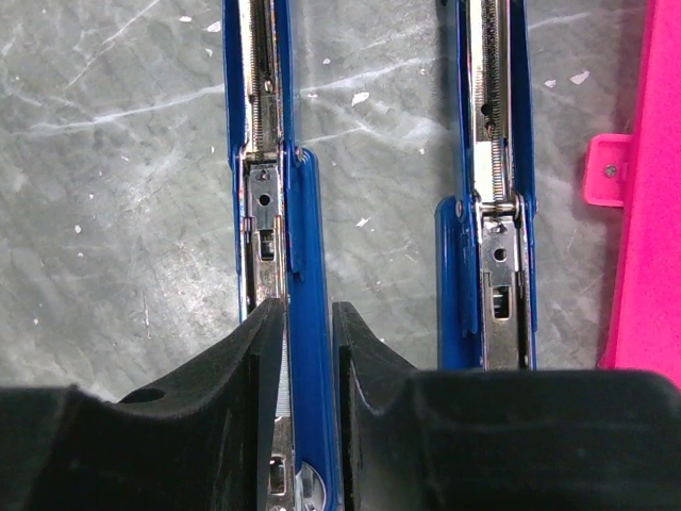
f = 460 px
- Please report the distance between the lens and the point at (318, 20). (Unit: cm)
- 18.2cm
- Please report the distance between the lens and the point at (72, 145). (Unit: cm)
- 19.2cm
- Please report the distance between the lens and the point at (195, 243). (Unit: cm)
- 18.8cm
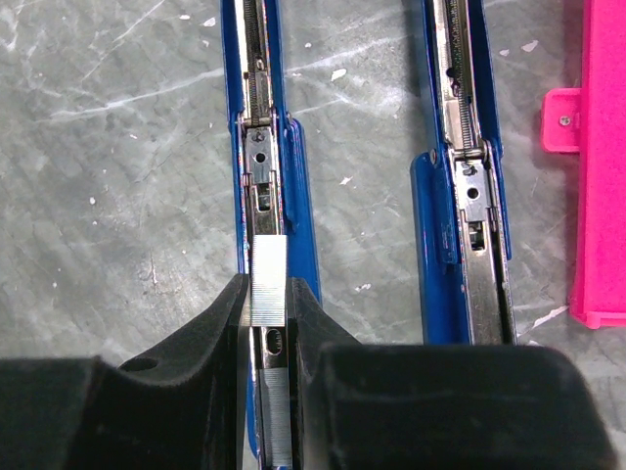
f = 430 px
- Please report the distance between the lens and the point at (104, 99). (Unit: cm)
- 20.0cm
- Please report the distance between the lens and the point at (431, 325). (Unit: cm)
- 17.7cm
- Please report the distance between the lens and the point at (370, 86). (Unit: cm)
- 19.1cm
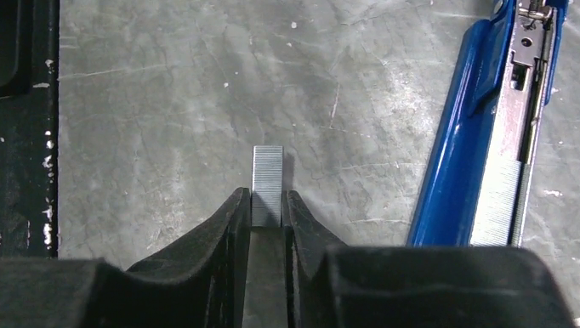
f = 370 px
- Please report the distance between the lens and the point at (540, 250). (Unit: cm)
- 14.8cm
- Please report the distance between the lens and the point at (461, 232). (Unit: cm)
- 12.9cm
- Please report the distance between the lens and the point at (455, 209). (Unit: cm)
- 14.8cm
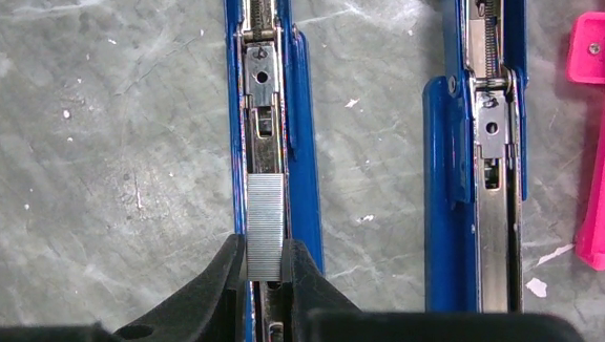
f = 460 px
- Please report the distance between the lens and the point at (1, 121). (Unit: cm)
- 19.4cm
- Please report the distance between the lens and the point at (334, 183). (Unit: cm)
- 18.7cm
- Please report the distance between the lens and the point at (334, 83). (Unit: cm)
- 18.6cm
